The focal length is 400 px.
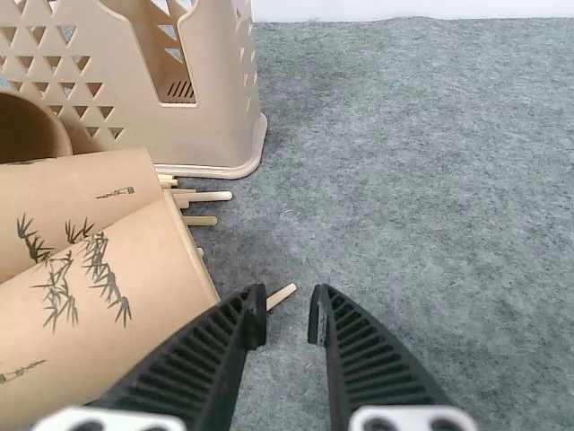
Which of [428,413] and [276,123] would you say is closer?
[428,413]

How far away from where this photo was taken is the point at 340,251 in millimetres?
232

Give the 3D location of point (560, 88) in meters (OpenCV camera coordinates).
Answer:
(0.209, -0.101, 0.321)

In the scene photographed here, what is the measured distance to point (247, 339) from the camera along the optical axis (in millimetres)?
115

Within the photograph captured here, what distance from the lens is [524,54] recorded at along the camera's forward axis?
0.354 meters

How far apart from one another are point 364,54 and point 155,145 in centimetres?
21.0

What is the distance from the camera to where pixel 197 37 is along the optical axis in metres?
0.196

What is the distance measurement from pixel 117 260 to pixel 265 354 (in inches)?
3.42

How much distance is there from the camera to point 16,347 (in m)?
0.134

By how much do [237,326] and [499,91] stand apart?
30.5 cm

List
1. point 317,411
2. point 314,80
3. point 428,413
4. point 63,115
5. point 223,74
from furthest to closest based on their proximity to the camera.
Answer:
point 314,80
point 63,115
point 223,74
point 317,411
point 428,413

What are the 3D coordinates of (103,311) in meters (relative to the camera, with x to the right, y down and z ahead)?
(-0.067, 0.033, 0.140)

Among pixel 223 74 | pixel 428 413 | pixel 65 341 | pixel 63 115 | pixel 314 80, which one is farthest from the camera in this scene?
pixel 314 80

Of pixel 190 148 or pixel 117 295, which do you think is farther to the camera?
pixel 190 148

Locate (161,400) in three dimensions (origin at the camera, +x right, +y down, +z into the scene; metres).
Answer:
(-0.027, 0.036, 0.081)

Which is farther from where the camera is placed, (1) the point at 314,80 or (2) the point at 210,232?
(1) the point at 314,80

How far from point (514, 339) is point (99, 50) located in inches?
9.87

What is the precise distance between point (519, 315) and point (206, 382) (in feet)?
0.579

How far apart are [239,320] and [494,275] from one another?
0.164 meters

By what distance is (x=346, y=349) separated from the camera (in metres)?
0.097

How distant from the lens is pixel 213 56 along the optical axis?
0.205m

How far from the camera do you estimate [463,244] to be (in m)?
0.232

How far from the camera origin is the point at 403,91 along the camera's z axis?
32.6 centimetres
